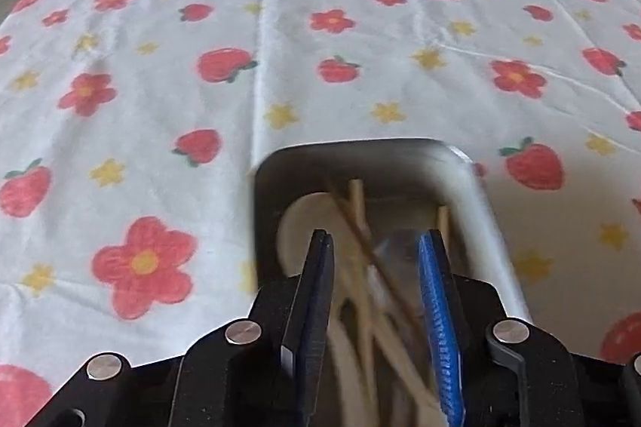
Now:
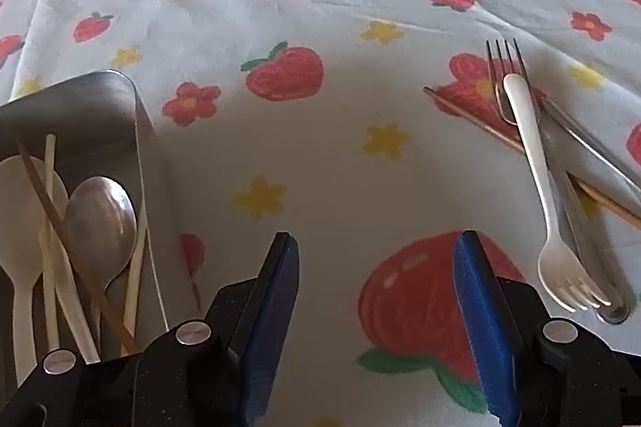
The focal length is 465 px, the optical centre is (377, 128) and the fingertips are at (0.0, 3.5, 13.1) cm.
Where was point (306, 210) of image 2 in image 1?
[568, 280]
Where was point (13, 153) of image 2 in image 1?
[320, 189]
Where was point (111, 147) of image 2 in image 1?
[394, 198]
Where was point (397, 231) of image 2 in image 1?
[624, 304]
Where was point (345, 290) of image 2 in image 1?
[594, 340]
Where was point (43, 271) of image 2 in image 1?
[356, 308]
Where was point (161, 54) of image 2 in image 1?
[423, 119]
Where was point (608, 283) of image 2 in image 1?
out of view
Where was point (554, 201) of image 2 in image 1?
out of view
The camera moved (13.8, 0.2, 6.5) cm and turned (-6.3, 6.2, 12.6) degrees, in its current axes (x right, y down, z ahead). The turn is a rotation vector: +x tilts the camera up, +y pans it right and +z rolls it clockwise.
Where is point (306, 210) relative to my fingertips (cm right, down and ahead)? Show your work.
In image 1: (568, 280)
Lens distortion: too large to triangulate
Estimated depth ≈ 21.9 cm
Right of the camera = (x - centre x) × depth / focal length = (306 - 377) × 21.9 / 465 = -3.3 cm
Down from the camera = (y - centre y) × depth / focal length = (210 - 128) × 21.9 / 465 = 3.9 cm
From the fingertips = (right, down, depth) - fingertips = (-3.3, 3.9, 21.9) - (0.0, 3.5, 13.1) = (-3.3, 0.4, 8.8) cm
Would closing now pinch that exact spot? no
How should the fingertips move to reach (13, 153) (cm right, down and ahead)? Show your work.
In image 1: (320, 189)
Lens distortion: too large to triangulate
Estimated depth ≈ 19.6 cm
Right of the camera ≈ -19.9 cm
Down from the camera ≈ 1.4 cm
From the fingertips = (right, down, depth) - fingertips = (-19.9, 1.4, 19.6) - (0.0, 3.5, 13.1) = (-19.9, -2.1, 6.5) cm
Would closing now pinch that exact spot? no
